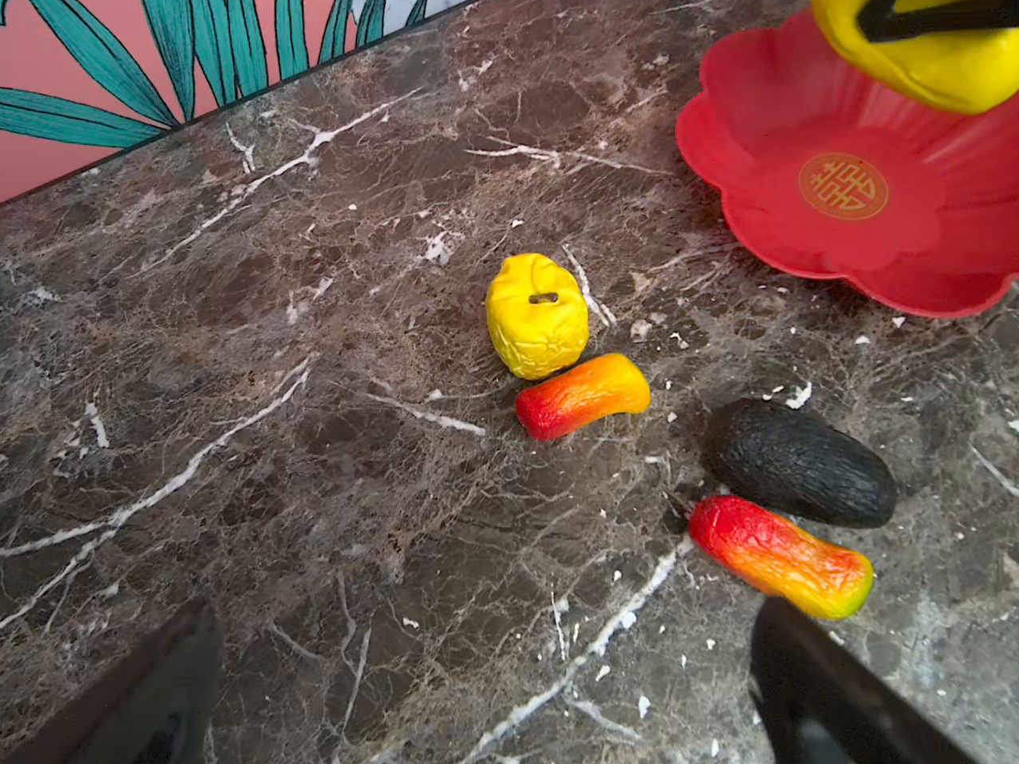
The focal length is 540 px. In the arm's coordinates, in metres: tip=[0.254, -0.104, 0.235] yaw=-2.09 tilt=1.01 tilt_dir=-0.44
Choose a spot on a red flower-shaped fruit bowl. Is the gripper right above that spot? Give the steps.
Red flower-shaped fruit bowl: at (885, 193)
Where the gripper would land: (529, 654)
Error right in the picture ≈ 0.274 m
Error up in the picture ≈ 0.268 m
Picture right, in the arm's axes = (cos(yaw), sin(yaw)) = (cos(-2.09), sin(-2.09)) = (-0.496, -0.868)
Picture up, in the arm's axes = (-sin(yaw), cos(yaw)) = (0.868, -0.496)
Move = error right × picture right + error up × picture up = 0.274 × (-0.496, -0.868) + 0.268 × (0.868, -0.496) = (0.097, -0.371) m
New position = tip + move = (0.254, -0.104) + (0.097, -0.371) = (0.351, -0.475) m
Length of the move = √(0.097² + (-0.371)²) = 0.383 m
Lined up (within 0.02 m)? 0.383 ≥ 0.02, so no
